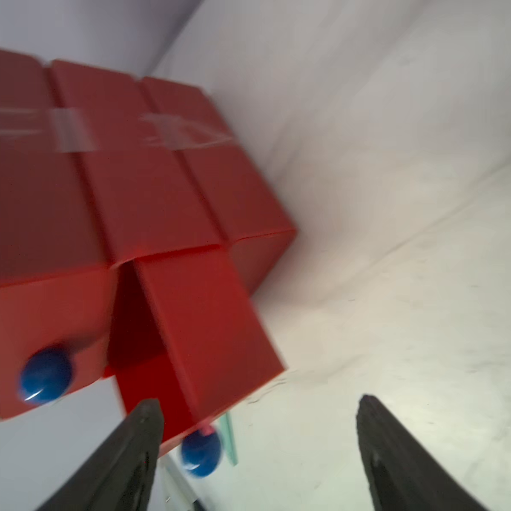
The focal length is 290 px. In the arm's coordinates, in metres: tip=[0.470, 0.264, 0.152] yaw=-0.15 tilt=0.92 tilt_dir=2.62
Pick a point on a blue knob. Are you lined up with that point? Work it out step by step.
Blue knob: at (48, 369)
Where the gripper would land if lowered vertically: (425, 312)
Error right in the image ≈ -0.142 m
Error up in the image ≈ -0.035 m
Image right, in the arm's axes = (cos(yaw), sin(yaw)) = (cos(-0.15), sin(-0.15)) = (0.989, -0.149)
Image up, in the arm's axes = (-sin(yaw), cos(yaw)) = (0.149, 0.989)
Move = error right × image right + error up × image up = -0.142 × (0.989, -0.149) + (-0.035) × (0.149, 0.989) = (-0.146, -0.013) m
Target = tip + move = (0.470, 0.264) + (-0.146, -0.013) = (0.324, 0.251) m
Distance to move = √((-0.146)² + (-0.013)²) = 0.147 m
Lined up (within 0.02 m)? 0.147 ≥ 0.02, so no
